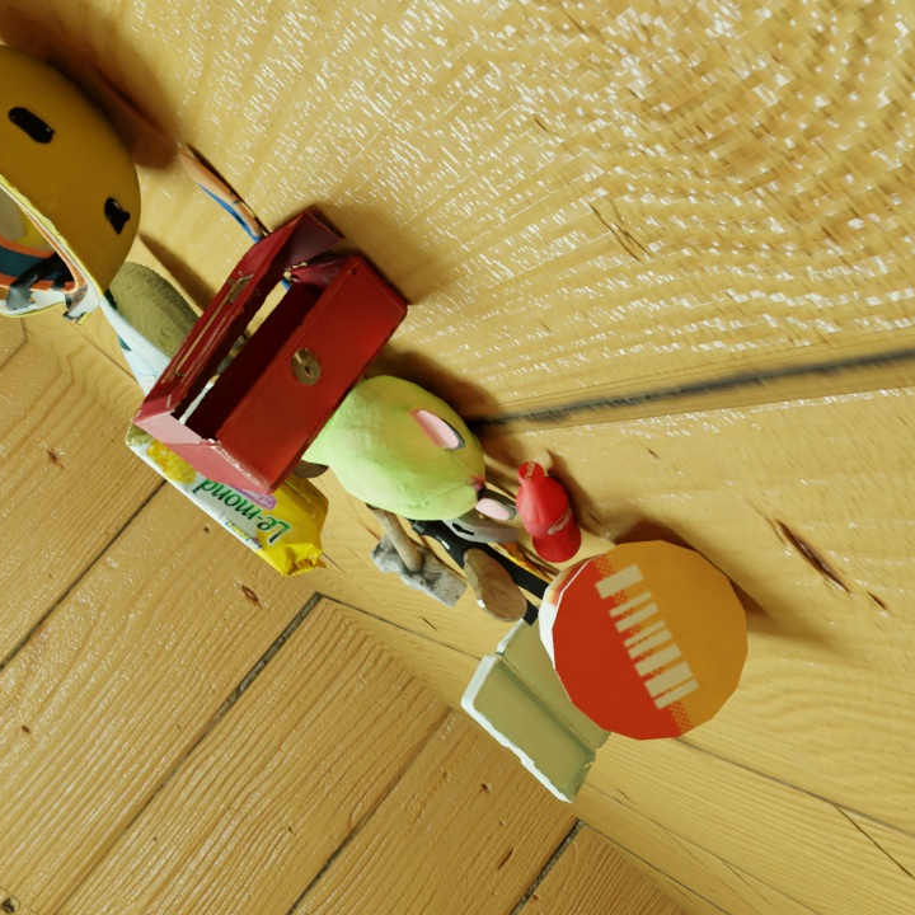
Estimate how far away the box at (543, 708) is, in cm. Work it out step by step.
Edge pixels: (484, 656), (594, 760)
Actual size across the line of sight ~ 16.0 cm
Size in pixels = sqrt((594 - 484)**2 + (760 - 656)**2) = 151 px
Focal length ~ 1170 px
Distance from the camera = focal length * actual size / size in pixels = 1170 * 16.0 / 151 = 124.0 cm
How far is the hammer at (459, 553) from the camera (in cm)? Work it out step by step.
Edge pixels: (415, 521), (536, 620)
Actual size across the line of sight ~ 12.3 cm
Size in pixels = sqrt((536 - 415)**2 + (620 - 521)**2) = 156 px
Distance from the camera = focal length * actual size / size in pixels = 1170 * 12.3 / 156 = 92.2 cm
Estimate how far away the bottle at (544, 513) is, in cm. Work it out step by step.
Edge pixels: (528, 461), (563, 563)
Actual size across the line of sight ~ 7.6 cm
Size in pixels = sqrt((563 - 528)**2 + (563 - 461)**2) = 108 px
Distance from the camera = focal length * actual size / size in pixels = 1170 * 7.6 / 108 = 82.3 cm
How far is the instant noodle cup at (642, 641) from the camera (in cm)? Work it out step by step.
Edge pixels: (539, 634), (746, 634)
Actual size across the line of sight ~ 14.0 cm
Size in pixels = 746 - 539 = 207 px
Distance from the camera = focal length * actual size / size in pixels = 1170 * 14.0 / 207 = 79.1 cm
